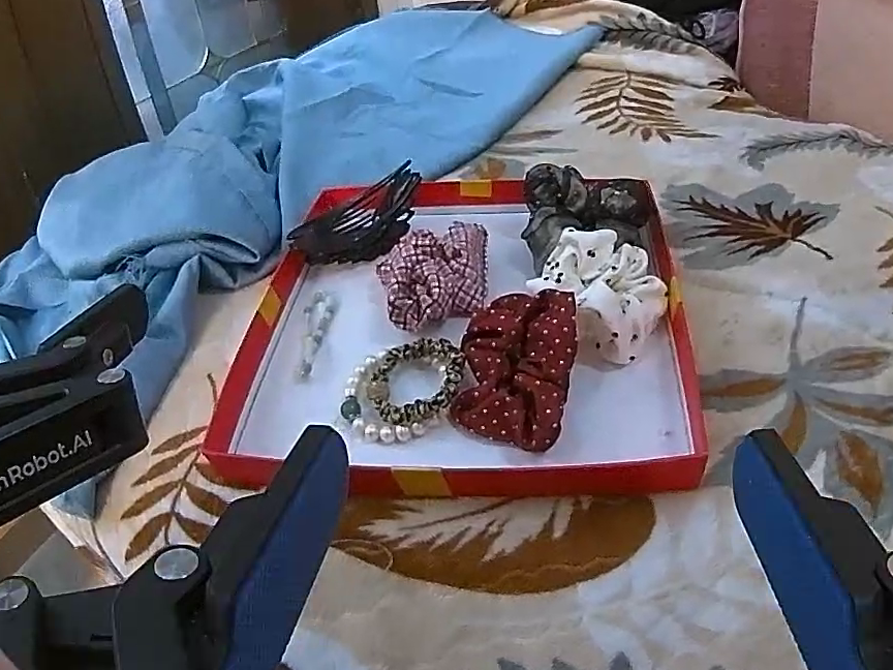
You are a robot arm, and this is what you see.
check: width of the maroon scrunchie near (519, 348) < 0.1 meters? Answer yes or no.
yes
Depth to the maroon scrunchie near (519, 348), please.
34.0 centimeters
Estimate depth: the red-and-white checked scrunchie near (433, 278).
38.0 centimeters
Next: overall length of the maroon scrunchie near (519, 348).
8.2 centimeters
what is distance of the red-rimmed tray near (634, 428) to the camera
33.2 centimeters
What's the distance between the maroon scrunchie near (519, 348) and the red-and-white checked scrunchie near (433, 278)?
7.6 centimeters
